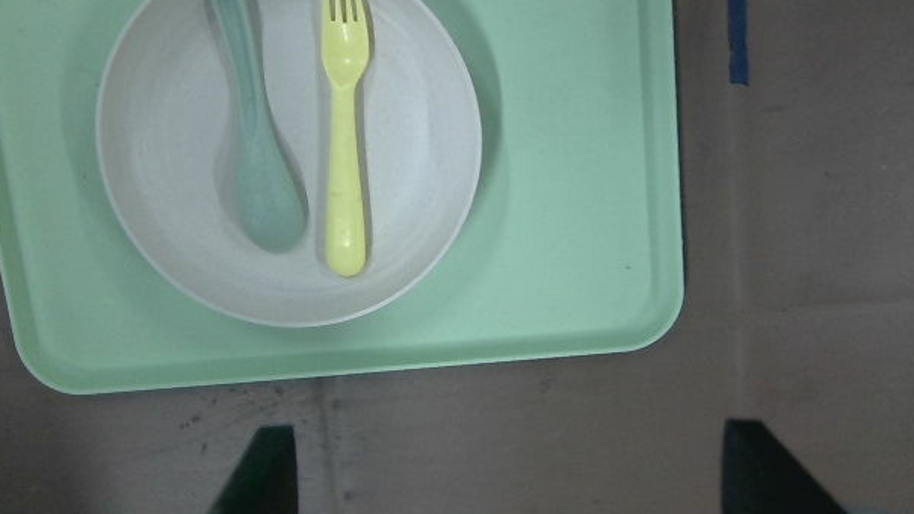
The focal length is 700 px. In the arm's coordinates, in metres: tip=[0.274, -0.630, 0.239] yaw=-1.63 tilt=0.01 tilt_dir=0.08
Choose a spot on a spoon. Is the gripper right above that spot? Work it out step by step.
Spoon: pixel (271, 203)
Spot straight below the gripper: (478, 252)
Gap right in the image ≈ -0.113 m
Gap up in the image ≈ 0.031 m
Image right, in the arm's axes = (cos(yaw), sin(yaw)) = (cos(-1.63), sin(-1.63)) = (-0.059, -0.998)
Image up, in the arm's axes = (-sin(yaw), cos(yaw)) = (0.998, -0.059)
Move = gap right × image right + gap up × image up = -0.113 × (-0.059, -0.998) + 0.031 × (0.998, -0.059) = (0.038, 0.111) m
New position = tip + move = (0.274, -0.630) + (0.038, 0.111) = (0.312, -0.519) m
Length of the move = √(0.038² + 0.111²) = 0.117 m
Lined up (within 0.02 m)? 0.117 ≥ 0.02, so no
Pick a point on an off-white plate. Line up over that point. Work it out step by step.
Off-white plate: pixel (166, 118)
Spot straight below the gripper: (478, 252)
Gap right in the image ≈ -0.167 m
Gap up in the image ≈ 0.079 m
Image right, in the arm's axes = (cos(yaw), sin(yaw)) = (cos(-1.63), sin(-1.63)) = (-0.059, -0.998)
Image up, in the arm's axes = (-sin(yaw), cos(yaw)) = (0.998, -0.059)
Move = gap right × image right + gap up × image up = -0.167 × (-0.059, -0.998) + 0.079 × (0.998, -0.059) = (0.089, 0.162) m
New position = tip + move = (0.274, -0.630) + (0.089, 0.162) = (0.363, -0.468) m
Length of the move = √(0.089² + 0.162²) = 0.185 m
Lined up before the move (within 0.02 m)? 0.185 ≥ 0.02, so no
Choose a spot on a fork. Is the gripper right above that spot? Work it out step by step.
Fork: pixel (345, 2)
Spot straight below the gripper: (478, 252)
Gap right in the image ≈ -0.066 m
Gap up in the image ≈ 0.136 m
Image right, in the arm's axes = (cos(yaw), sin(yaw)) = (cos(-1.63), sin(-1.63)) = (-0.059, -0.998)
Image up, in the arm's axes = (-sin(yaw), cos(yaw)) = (0.998, -0.059)
Move = gap right × image right + gap up × image up = -0.066 × (-0.059, -0.998) + 0.136 × (0.998, -0.059) = (0.140, 0.058) m
New position = tip + move = (0.274, -0.630) + (0.140, 0.058) = (0.414, -0.572) m
Length of the move = √(0.140² + 0.058²) = 0.152 m
Lined up (within 0.02 m)? 0.152 ≥ 0.02, so no
